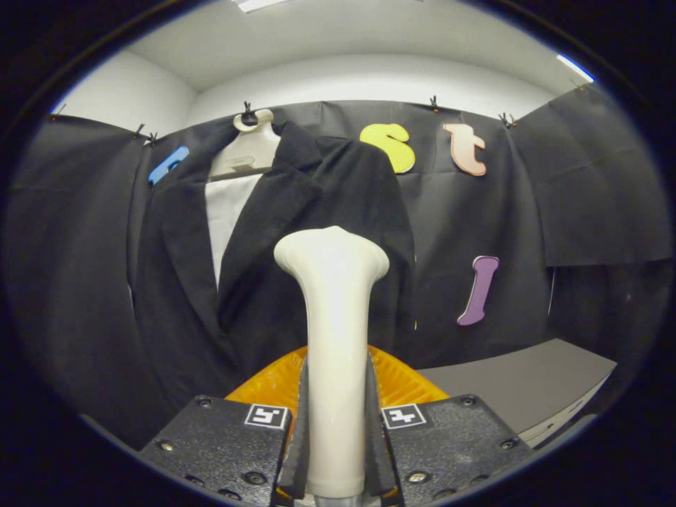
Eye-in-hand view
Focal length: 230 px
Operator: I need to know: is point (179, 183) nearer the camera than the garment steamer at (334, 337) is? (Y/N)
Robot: N
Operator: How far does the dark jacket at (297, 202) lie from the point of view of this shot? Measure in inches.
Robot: roughly 9.5 inches
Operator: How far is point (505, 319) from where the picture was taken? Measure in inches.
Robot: roughly 26.8 inches
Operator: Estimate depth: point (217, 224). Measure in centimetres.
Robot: roughly 25.4 centimetres
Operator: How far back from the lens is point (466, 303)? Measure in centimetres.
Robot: roughly 70.1 centimetres
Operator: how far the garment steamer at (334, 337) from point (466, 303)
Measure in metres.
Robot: roughly 0.766 metres
